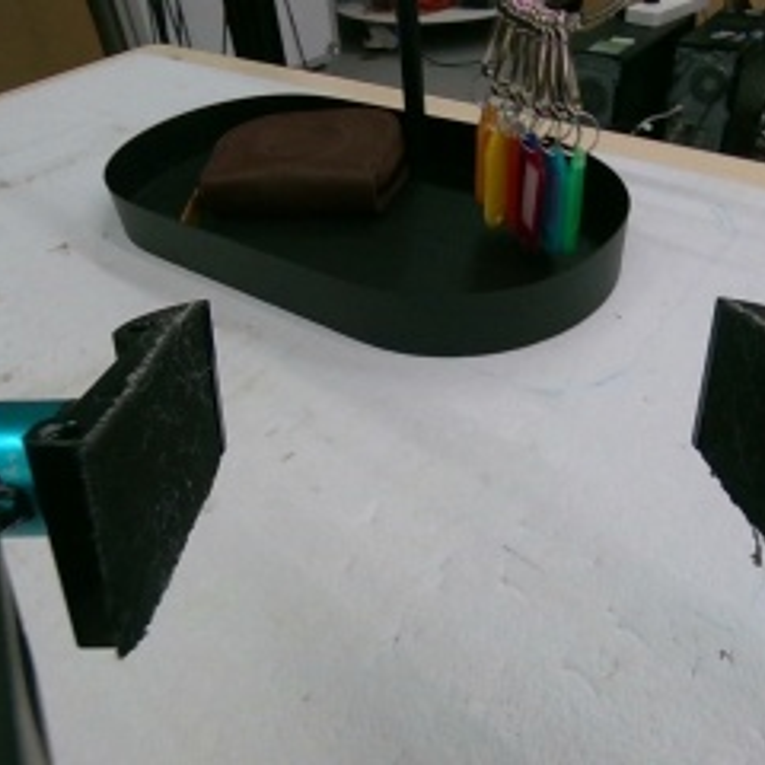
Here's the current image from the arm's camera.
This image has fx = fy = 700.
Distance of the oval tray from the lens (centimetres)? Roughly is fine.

34 cm.

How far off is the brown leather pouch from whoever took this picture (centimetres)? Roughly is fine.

37 cm.

